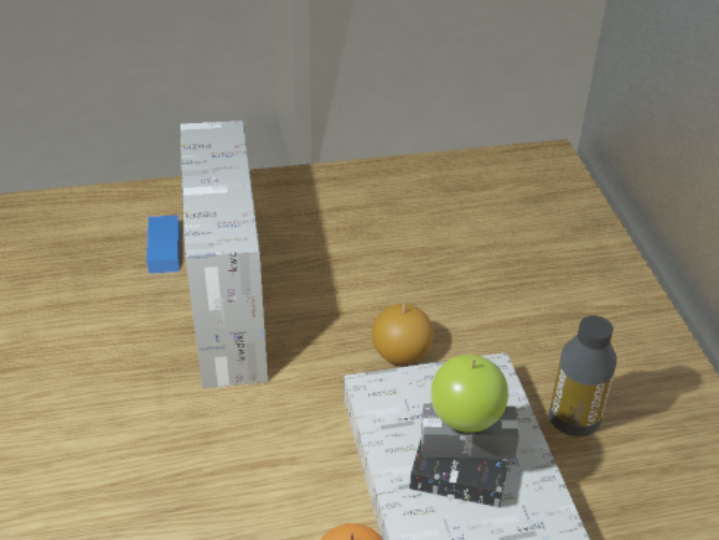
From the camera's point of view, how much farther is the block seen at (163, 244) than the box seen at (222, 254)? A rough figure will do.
242 mm farther.
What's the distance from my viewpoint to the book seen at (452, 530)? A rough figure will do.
834 mm.
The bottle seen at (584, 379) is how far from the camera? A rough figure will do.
Somewhere near 908 mm.
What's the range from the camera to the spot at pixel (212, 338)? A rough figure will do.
Looks like 957 mm.
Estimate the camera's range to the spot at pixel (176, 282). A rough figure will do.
Somewhere near 1117 mm.
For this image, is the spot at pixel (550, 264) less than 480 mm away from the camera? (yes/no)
no
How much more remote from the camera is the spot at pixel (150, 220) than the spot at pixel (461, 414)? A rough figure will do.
Roughly 358 mm.
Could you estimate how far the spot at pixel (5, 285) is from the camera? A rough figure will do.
The depth is 1109 mm.
